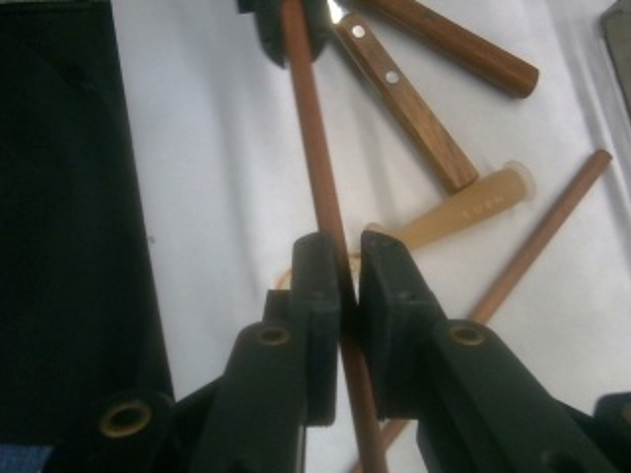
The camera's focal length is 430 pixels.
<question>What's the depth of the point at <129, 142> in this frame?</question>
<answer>19.1 cm.</answer>
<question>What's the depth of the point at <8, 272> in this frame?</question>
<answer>19.0 cm.</answer>
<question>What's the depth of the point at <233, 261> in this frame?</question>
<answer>18.8 cm.</answer>
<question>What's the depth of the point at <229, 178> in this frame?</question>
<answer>19.3 cm.</answer>
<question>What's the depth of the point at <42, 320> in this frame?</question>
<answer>19.2 cm.</answer>
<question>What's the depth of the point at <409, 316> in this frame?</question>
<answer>7.0 cm.</answer>
